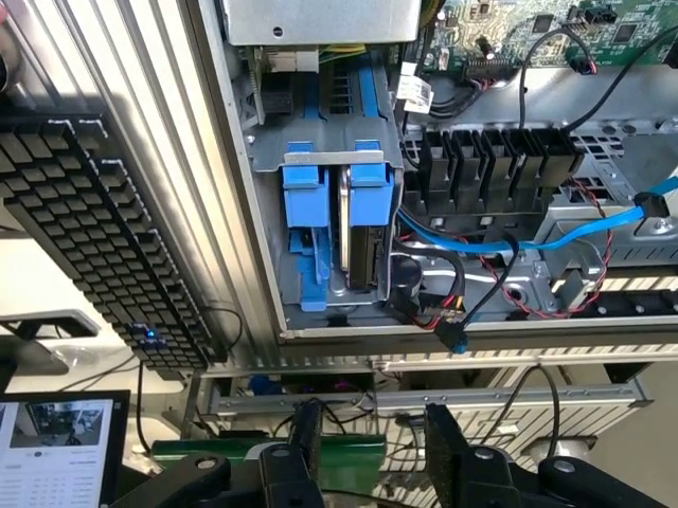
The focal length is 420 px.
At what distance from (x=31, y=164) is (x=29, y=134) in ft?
0.116

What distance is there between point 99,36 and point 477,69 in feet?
0.887

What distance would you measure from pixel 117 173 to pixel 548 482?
362 millimetres

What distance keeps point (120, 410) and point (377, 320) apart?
0.753 meters

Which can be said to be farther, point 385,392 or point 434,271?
point 385,392

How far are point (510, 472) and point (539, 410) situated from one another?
0.988m

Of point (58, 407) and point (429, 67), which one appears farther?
point (58, 407)

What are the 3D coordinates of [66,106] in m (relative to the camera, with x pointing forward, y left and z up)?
(0.333, 0.220, 0.124)

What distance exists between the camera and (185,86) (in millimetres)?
324

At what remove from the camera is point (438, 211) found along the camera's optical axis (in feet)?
0.964

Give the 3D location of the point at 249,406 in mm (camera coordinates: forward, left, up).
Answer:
(926, 198, -330)

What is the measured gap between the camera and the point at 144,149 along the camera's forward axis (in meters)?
0.368

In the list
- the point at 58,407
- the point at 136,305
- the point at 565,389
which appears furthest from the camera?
the point at 565,389

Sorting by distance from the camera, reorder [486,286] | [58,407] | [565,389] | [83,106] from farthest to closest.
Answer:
1. [565,389]
2. [58,407]
3. [83,106]
4. [486,286]

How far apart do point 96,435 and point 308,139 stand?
2.804 feet

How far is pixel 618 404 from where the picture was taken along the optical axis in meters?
0.940

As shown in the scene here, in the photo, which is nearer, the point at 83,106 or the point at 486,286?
the point at 486,286

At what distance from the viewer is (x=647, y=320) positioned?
0.924 ft

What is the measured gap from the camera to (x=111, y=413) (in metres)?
0.814

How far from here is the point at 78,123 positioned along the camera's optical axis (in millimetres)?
319

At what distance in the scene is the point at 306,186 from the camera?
7.66 inches

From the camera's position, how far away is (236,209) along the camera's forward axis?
1.394 ft

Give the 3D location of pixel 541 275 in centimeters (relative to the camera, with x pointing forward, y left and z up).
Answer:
(31.4, -15.4, -1.3)
